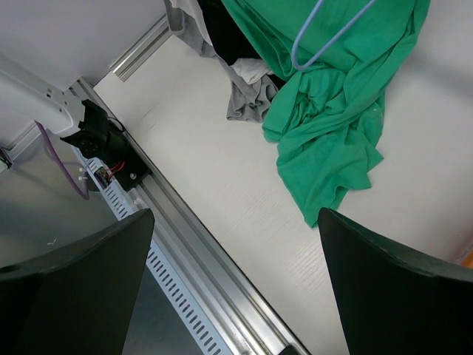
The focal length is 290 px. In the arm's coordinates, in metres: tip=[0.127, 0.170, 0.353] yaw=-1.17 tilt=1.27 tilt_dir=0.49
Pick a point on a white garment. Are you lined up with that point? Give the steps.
White garment: at (252, 69)
Going straight down, the gripper lands at: (300, 268)
Offset right in the picture: about -0.053 m
Offset up in the picture: about 0.351 m
Picture right, in the arm's axes = (cos(yaw), sin(yaw)) = (cos(-1.17), sin(-1.17)) = (0.390, -0.921)
Picture up, in the arm's axes = (-sin(yaw), cos(yaw)) = (0.921, 0.390)
Move = offset right * picture right + offset up * picture up = -0.053 * (0.390, -0.921) + 0.351 * (0.921, 0.390) = (0.303, 0.186) m
Target = tip + move = (0.127, 0.170) + (0.303, 0.186) = (0.430, 0.356) m
Length of the move = sqrt(0.303^2 + 0.186^2) = 0.356 m
Lined up (within 0.02 m)? 0.356 >= 0.02, so no
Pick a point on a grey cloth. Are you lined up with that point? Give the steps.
Grey cloth: at (250, 99)
Going straight down, the gripper lands at: (300, 268)
Offset right in the picture: about -0.065 m
Offset up in the picture: about 0.303 m
Picture right, in the arm's axes = (cos(yaw), sin(yaw)) = (cos(-1.17), sin(-1.17)) = (0.390, -0.921)
Picture up, in the arm's axes = (-sin(yaw), cos(yaw)) = (0.921, 0.390)
Move = offset right * picture right + offset up * picture up = -0.065 * (0.390, -0.921) + 0.303 * (0.921, 0.390) = (0.254, 0.178) m
Target = tip + move = (0.127, 0.170) + (0.254, 0.178) = (0.381, 0.348) m
Length of the move = sqrt(0.254^2 + 0.178^2) = 0.310 m
Lined up (within 0.02 m)? 0.310 >= 0.02, so no
